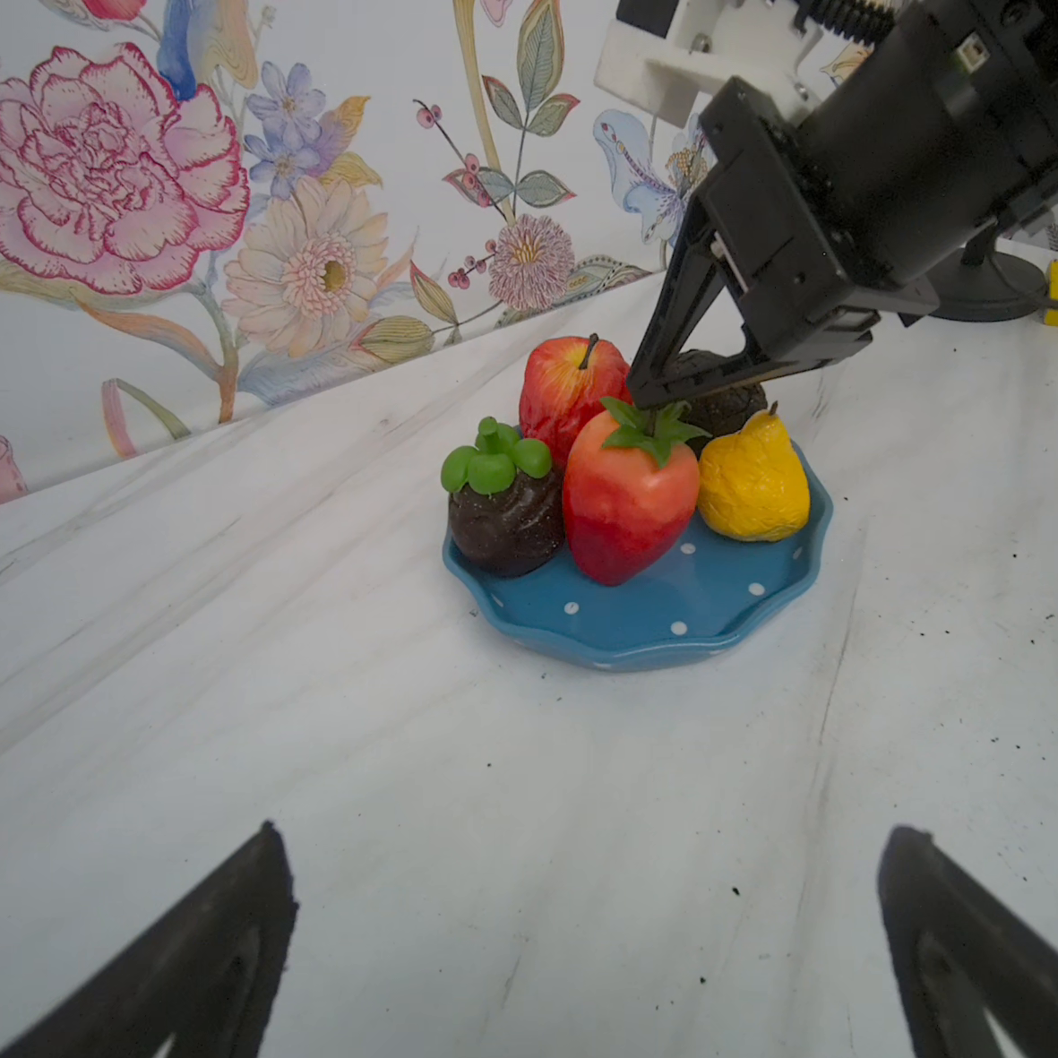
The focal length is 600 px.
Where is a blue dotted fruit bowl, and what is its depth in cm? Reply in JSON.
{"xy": [657, 643], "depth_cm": 24.8}
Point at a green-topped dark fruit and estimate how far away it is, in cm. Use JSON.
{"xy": [503, 512], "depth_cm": 26.6}
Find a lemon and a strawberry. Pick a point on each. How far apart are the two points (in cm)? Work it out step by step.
Lemon: pixel (751, 480), depth ≈ 27.1 cm
Strawberry: pixel (628, 503), depth ≈ 25.3 cm
Gap in the image plane ≈ 5.7 cm
Depth gap = 27.1 - 25.3 = 1.8 cm
Straight-line distance = sqrt(gap in the image plane^2 + depth gap^2) = sqrt(5.7^2 + 1.8^2) = 6.0 cm
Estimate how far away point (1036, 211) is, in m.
0.152
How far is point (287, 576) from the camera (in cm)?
32.9
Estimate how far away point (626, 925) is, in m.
0.196
